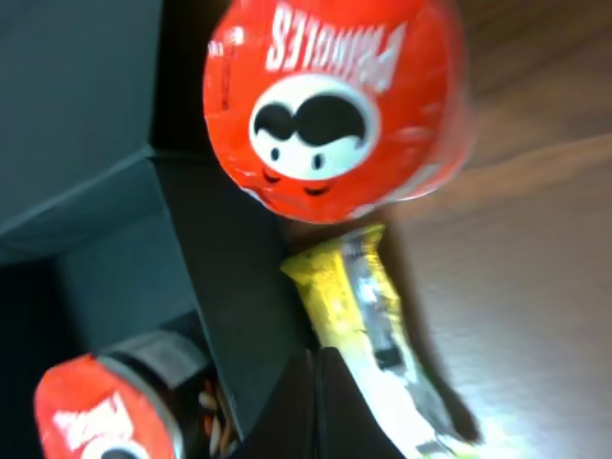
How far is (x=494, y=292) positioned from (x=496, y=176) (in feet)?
0.173

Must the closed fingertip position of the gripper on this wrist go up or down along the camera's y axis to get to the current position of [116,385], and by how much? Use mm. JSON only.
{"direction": "down", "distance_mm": 20}

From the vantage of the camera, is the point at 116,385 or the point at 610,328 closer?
the point at 116,385

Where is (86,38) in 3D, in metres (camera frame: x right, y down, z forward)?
(-0.116, -0.101, 0.217)

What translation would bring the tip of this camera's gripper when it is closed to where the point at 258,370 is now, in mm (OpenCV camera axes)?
(-21, 24, 77)

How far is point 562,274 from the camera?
0.175 metres

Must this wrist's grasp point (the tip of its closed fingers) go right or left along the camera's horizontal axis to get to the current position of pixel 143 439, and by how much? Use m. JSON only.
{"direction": "left", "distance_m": 0.057}

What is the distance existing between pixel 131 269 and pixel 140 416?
0.151 meters

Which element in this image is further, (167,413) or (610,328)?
(610,328)

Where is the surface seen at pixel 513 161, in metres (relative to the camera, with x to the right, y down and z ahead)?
(0.090, -0.030, 0.178)

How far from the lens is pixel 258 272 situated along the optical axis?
194 millimetres

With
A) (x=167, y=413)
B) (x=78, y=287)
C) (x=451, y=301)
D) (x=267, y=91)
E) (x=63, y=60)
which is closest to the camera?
(x=267, y=91)

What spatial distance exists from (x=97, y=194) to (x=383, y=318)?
0.457 ft

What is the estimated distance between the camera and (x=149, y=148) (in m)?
0.156

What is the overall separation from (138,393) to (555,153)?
0.611ft

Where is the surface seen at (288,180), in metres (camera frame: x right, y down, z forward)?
(-0.005, -0.013, 0.113)

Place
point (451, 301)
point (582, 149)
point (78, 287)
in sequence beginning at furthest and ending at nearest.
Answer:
point (78, 287) > point (451, 301) > point (582, 149)

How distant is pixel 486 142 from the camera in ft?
0.594

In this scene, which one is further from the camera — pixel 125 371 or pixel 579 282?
pixel 579 282

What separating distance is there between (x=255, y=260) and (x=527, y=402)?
0.140 m

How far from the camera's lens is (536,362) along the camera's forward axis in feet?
0.602

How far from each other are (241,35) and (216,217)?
0.084 meters

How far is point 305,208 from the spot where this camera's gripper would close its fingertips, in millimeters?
43

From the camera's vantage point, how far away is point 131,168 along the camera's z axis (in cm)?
16.5

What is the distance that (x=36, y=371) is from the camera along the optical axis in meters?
0.276

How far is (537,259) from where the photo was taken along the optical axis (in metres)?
0.178

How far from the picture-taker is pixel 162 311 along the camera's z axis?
0.268m
